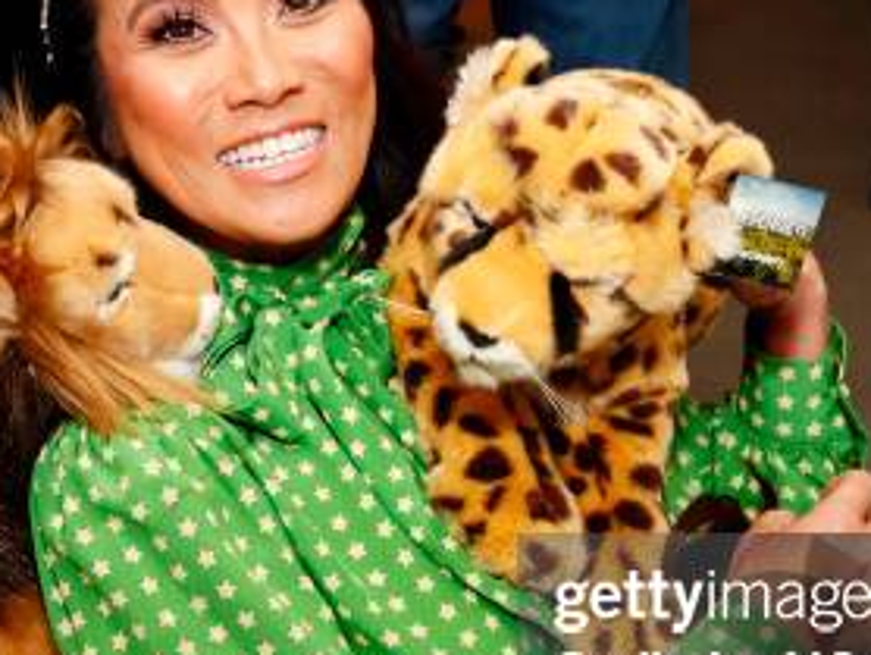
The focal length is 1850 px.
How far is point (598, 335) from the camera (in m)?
0.996
